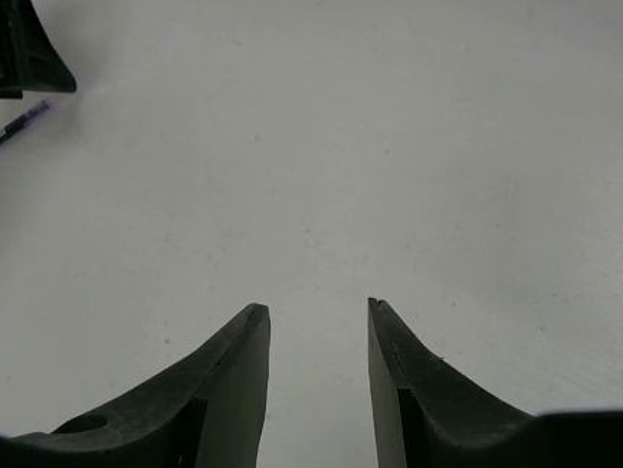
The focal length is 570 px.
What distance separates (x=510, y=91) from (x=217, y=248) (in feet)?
0.67

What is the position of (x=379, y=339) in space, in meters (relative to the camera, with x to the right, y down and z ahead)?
(0.014, 0.021, 0.113)

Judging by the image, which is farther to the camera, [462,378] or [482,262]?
[482,262]

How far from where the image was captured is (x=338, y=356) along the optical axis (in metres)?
0.32

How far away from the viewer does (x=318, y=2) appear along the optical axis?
0.39 m

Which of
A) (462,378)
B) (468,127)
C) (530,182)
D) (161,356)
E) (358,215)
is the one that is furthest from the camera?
(161,356)

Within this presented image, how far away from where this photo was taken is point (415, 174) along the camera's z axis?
32.1 cm

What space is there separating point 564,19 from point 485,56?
0.04 meters

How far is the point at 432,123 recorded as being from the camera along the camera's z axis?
323 millimetres

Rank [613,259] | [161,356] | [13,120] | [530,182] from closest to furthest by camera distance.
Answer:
[613,259] < [530,182] < [161,356] < [13,120]

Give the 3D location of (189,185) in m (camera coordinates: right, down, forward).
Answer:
(-0.086, -0.034, 0.405)

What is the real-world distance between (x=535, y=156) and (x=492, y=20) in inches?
3.44

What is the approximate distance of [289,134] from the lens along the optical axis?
371 mm

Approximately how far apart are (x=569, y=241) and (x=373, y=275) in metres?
0.10

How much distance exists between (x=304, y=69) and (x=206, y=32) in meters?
0.10

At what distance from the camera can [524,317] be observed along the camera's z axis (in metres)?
0.27

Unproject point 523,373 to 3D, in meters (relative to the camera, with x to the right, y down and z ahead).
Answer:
(0.102, 0.067, 0.268)

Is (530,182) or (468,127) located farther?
(468,127)

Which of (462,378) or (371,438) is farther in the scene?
(371,438)

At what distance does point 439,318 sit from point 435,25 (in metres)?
0.17

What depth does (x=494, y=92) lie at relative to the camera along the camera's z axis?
1.012 ft

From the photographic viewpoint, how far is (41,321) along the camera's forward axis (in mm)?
449

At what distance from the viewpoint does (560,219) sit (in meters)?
0.28
